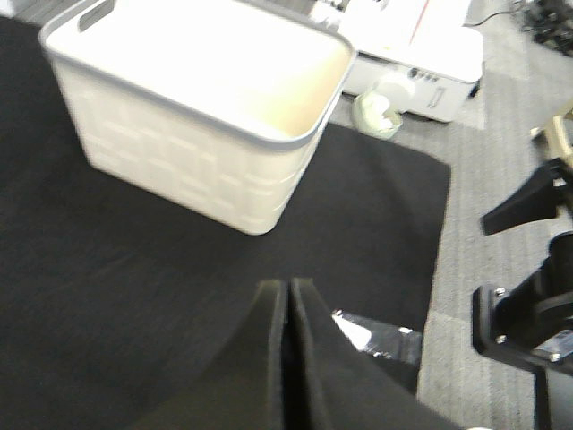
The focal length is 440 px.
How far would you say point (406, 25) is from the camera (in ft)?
5.50

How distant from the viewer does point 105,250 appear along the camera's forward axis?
586 millimetres

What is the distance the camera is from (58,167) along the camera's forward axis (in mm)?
653

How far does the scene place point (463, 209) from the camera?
63.14 inches

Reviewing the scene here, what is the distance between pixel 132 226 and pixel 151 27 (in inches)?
12.23

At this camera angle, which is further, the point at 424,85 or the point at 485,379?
the point at 424,85

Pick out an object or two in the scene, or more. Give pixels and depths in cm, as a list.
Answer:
- cream basket (179, 161): 56.3 cm

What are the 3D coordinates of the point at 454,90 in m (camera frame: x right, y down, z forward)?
(0.649, -0.403, 1.705)

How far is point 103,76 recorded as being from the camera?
1.615 feet

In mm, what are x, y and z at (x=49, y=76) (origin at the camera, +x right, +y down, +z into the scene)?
(-402, -203, 763)

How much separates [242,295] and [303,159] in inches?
7.68

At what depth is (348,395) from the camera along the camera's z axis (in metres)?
0.07

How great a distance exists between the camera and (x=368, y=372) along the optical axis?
0.247ft

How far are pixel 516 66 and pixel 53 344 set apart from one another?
94.52 inches

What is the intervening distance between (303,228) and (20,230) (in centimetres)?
38.1

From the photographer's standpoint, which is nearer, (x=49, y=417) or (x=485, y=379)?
(x=49, y=417)

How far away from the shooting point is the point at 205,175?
56.4 cm

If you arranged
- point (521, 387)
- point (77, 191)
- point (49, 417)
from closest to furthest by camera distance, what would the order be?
point (49, 417) < point (77, 191) < point (521, 387)
